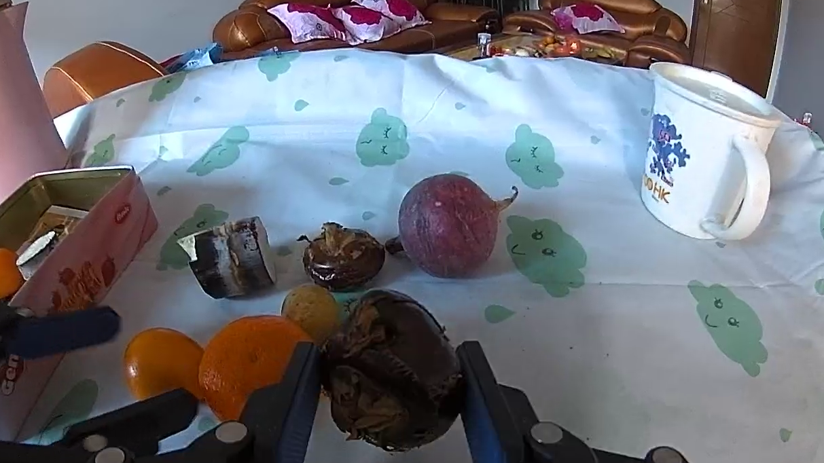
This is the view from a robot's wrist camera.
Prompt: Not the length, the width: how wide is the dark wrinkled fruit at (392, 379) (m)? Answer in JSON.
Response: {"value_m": 0.036}

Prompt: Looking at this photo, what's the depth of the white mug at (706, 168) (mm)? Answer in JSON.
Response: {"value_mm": 191}

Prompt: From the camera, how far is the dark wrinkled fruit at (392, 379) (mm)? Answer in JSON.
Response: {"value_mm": 99}

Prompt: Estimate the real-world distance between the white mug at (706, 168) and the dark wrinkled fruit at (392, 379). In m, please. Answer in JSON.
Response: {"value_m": 0.225}

